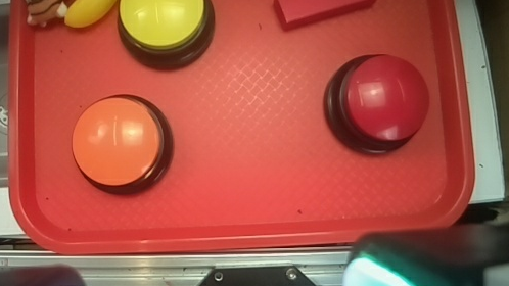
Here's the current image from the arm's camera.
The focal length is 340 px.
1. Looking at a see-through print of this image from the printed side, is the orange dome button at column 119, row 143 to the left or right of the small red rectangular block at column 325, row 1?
left
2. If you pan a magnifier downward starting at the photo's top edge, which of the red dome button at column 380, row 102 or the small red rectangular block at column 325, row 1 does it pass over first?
the small red rectangular block
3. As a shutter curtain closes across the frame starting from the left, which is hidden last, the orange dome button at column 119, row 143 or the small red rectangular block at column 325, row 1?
the small red rectangular block
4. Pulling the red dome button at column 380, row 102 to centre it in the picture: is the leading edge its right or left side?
left
